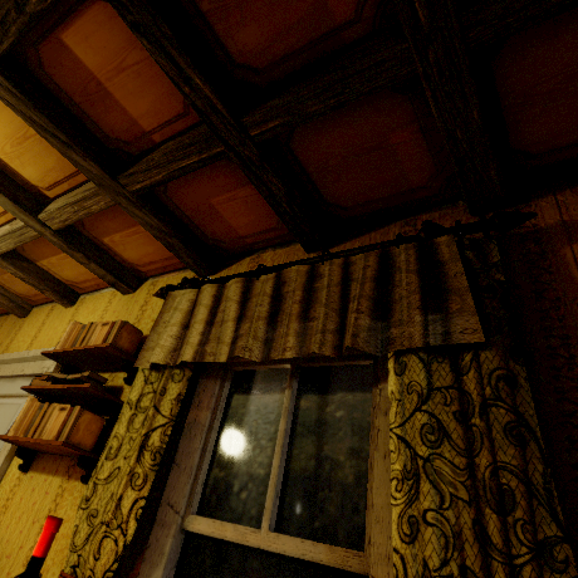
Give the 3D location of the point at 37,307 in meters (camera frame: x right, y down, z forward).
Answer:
(-2.57, 0.18, 3.94)

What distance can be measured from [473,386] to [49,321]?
3.59 m

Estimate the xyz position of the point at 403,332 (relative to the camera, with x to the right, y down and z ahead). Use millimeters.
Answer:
(402, 146, 1484)

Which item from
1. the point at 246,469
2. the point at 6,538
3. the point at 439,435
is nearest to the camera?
the point at 439,435

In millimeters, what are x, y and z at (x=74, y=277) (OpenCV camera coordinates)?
(-1836, -110, 3307)

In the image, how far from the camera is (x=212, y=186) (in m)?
2.15

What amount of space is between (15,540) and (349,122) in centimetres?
277

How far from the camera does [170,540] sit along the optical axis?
1742 millimetres

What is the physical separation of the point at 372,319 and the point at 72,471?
193cm

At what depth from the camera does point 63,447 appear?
2081mm

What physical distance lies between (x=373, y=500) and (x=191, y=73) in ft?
5.52

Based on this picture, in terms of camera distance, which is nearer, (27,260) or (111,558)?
(111,558)

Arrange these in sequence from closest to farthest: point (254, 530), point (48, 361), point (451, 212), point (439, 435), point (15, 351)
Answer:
point (439, 435) → point (254, 530) → point (451, 212) → point (48, 361) → point (15, 351)

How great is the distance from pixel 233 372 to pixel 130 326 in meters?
0.79

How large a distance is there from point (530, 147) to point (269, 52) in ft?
3.71

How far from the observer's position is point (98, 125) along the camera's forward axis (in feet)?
6.27

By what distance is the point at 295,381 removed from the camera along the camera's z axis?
1917 mm

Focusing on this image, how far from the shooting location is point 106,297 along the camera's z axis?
3.28m

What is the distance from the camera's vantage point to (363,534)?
1.46 metres

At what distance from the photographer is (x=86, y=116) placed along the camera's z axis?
1877 millimetres

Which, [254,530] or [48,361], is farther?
[48,361]

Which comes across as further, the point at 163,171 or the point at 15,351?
the point at 15,351

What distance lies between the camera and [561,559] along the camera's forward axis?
1046mm
